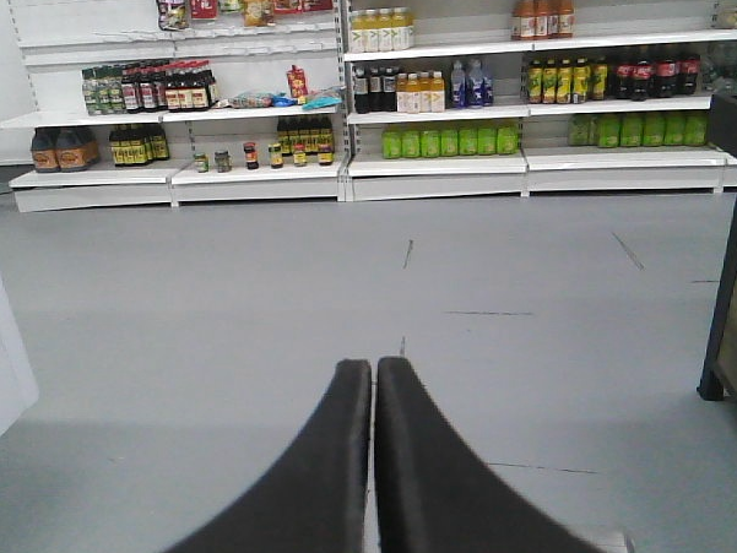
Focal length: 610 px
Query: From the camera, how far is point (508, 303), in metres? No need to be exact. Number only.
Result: 2.0
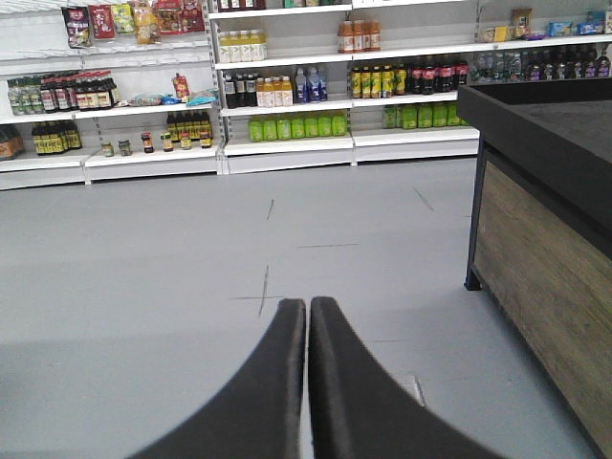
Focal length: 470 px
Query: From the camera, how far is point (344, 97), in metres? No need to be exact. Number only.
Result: 3.3
